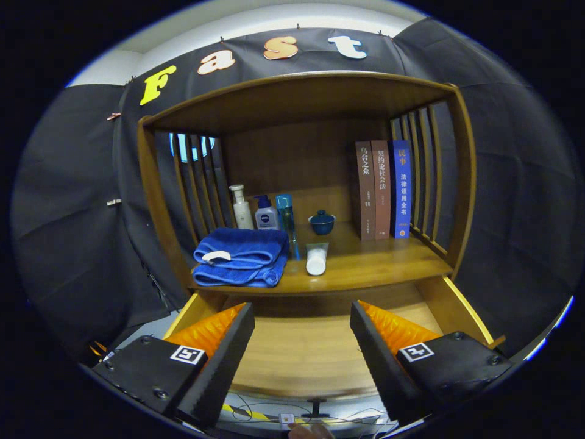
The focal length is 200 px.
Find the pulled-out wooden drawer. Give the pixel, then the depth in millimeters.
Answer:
(304, 357), 276 millimeters

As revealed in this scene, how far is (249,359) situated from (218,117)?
56.2cm

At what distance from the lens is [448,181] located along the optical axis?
2.335 feet

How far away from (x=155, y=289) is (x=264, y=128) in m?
1.407

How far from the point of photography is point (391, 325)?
9.1 centimetres

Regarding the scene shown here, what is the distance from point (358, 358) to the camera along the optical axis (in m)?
0.250

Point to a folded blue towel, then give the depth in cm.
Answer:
(239, 256), 36.7 cm

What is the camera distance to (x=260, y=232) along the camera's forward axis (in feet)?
1.469

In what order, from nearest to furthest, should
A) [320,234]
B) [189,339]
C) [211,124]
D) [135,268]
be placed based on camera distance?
[189,339], [211,124], [320,234], [135,268]

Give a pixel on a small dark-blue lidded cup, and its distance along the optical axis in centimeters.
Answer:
(322, 222), 51.5 centimeters

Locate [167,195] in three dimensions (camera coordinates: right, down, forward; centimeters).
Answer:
(-73.3, -16.9, 100.2)

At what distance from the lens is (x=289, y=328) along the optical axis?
35.3cm

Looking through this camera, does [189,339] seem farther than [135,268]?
No

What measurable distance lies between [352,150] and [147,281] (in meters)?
1.514

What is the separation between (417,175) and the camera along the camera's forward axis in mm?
401

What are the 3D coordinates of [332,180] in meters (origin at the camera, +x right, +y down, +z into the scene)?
(0.122, -0.140, 0.596)

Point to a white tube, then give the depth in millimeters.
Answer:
(315,258), 365 millimeters

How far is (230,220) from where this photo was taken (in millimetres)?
592

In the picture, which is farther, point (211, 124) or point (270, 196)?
point (270, 196)

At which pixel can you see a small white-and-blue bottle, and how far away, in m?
(265, 213), 0.535 m

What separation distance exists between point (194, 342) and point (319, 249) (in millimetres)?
372

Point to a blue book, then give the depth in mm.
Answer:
[401, 189], 412 mm

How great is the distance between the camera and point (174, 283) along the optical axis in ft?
3.986
